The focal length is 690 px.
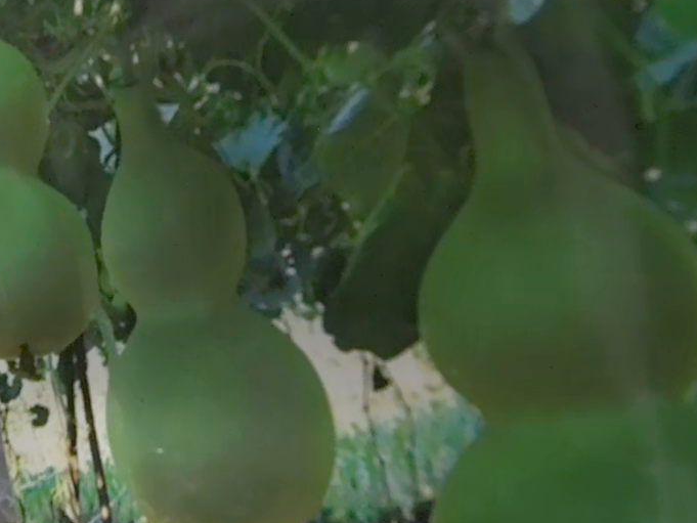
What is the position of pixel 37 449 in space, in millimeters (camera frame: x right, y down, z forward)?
(-56, 33, 116)

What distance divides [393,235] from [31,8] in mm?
72

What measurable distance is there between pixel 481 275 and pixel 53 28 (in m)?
0.078

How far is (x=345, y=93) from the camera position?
0.105 m

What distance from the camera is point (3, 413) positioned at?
0.116 m

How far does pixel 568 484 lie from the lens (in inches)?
4.06

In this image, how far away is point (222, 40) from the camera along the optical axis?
108 mm

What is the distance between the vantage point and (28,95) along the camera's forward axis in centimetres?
11.4

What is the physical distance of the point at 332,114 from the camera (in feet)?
0.348

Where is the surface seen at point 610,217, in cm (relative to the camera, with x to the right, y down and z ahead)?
(3.0, -0.5, 10.2)

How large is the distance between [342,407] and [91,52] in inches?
2.68

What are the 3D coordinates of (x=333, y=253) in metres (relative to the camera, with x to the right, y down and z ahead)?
(-0.003, -0.001, 0.107)

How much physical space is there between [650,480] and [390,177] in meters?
0.048

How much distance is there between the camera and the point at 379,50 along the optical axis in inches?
4.10

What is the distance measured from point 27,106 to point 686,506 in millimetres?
110

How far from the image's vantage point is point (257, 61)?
0.352 feet

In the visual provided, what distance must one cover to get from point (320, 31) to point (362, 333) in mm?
41

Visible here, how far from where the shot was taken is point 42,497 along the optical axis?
0.116 meters
